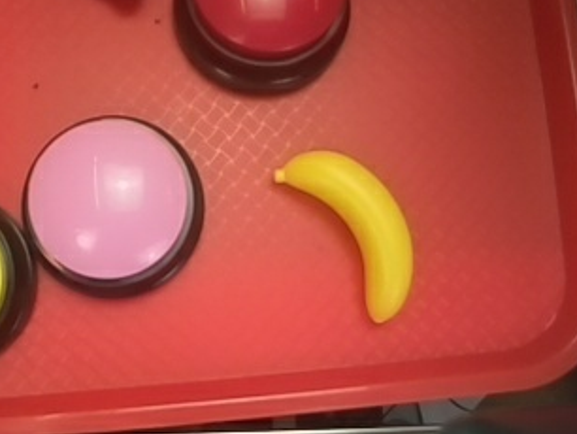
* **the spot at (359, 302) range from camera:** 31.0cm
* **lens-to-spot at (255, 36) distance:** 29.6cm
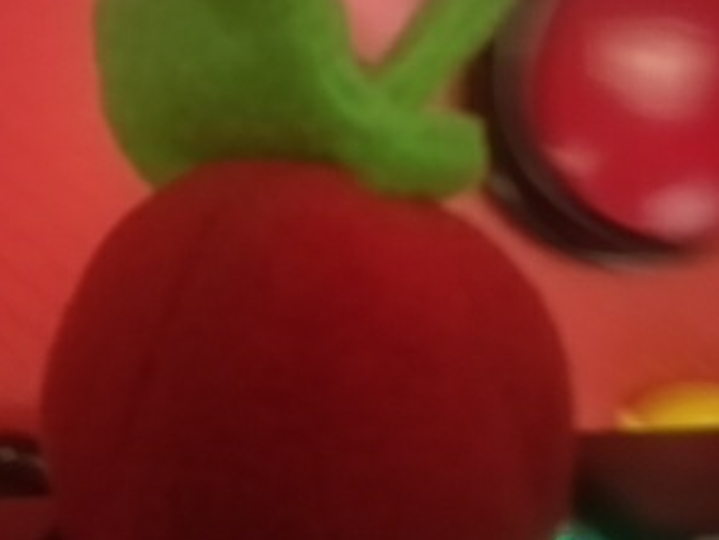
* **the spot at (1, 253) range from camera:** 18.5cm
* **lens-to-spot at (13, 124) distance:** 18.1cm
